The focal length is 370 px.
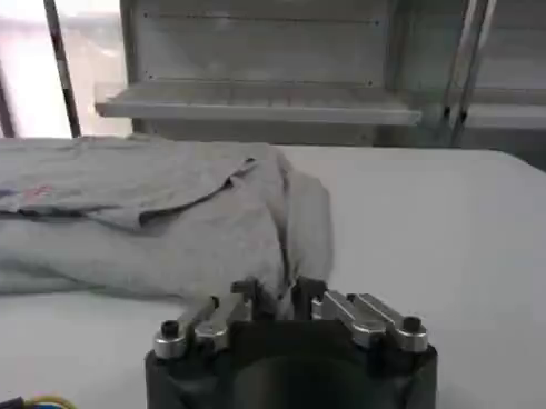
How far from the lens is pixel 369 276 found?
251 millimetres

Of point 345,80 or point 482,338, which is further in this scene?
point 345,80

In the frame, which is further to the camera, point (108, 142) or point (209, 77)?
point (209, 77)

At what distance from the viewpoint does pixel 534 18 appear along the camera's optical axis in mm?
1236

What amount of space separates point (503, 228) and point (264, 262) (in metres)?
0.22

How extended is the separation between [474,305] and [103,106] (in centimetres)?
103.0

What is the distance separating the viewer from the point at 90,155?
0.45 meters

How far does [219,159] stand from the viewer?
1.395 ft

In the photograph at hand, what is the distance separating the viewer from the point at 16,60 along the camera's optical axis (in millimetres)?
1534

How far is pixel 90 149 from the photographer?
1.542 feet

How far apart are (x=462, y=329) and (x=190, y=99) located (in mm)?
991

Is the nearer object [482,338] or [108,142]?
[482,338]

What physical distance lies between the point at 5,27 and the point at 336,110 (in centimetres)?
142.3

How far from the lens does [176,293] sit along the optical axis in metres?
0.23

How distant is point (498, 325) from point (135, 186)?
0.32 meters

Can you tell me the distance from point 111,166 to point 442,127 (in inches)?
32.52

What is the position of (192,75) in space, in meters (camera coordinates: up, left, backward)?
(0.464, 0.288, -1.326)

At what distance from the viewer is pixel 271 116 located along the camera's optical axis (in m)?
1.00

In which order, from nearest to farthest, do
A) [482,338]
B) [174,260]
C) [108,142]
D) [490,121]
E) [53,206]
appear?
1. [482,338]
2. [174,260]
3. [53,206]
4. [108,142]
5. [490,121]

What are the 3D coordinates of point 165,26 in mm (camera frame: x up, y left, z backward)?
(608, 368, -1257)

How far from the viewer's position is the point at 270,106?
102.2 centimetres

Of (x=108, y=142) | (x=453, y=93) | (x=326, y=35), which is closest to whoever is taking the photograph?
(x=108, y=142)

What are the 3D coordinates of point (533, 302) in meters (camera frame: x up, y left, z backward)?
(-0.062, -0.164, -0.230)
